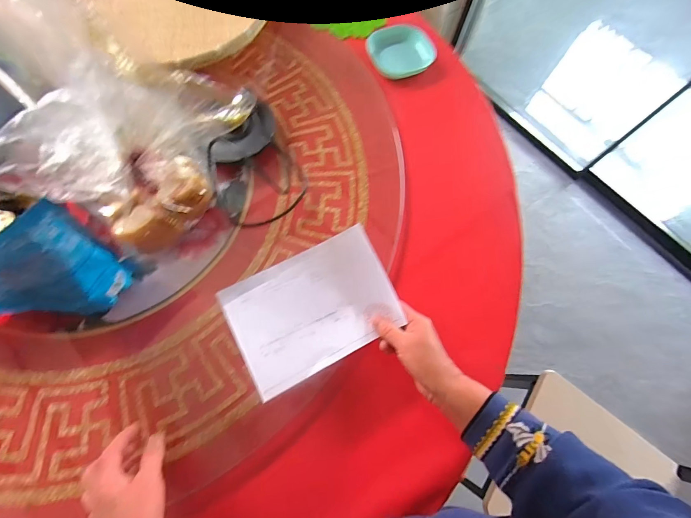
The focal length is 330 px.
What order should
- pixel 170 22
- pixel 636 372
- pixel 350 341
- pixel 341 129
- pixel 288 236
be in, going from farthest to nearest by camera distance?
pixel 636 372
pixel 170 22
pixel 341 129
pixel 288 236
pixel 350 341

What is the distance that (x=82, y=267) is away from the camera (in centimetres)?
39.9

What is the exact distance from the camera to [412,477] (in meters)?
0.445

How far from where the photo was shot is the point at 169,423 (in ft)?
1.454

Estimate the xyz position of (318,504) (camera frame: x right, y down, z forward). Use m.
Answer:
(-0.037, 0.335, 0.448)

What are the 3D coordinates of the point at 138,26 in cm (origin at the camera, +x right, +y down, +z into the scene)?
(-43.9, -49.3, 69.4)

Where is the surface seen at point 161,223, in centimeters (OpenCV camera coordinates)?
(-26.8, -5.2, 47.7)

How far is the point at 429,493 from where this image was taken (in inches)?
17.09

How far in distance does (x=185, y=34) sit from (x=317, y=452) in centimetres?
82.9

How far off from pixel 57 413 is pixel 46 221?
0.919 ft

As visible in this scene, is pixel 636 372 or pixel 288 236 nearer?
pixel 288 236

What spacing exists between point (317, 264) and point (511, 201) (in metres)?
0.383

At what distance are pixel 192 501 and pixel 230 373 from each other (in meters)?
0.152

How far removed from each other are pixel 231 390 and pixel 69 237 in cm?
27.5

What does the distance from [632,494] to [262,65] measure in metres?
0.835

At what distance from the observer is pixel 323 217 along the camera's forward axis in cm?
56.3

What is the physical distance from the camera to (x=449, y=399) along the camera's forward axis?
36.4cm

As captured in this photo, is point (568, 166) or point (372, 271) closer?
point (372, 271)

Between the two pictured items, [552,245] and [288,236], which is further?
[552,245]

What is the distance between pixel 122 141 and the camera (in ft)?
1.240

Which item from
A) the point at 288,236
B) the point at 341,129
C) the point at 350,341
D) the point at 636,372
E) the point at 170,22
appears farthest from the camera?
the point at 636,372

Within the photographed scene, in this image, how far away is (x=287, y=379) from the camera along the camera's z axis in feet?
1.324

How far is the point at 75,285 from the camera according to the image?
1.324ft
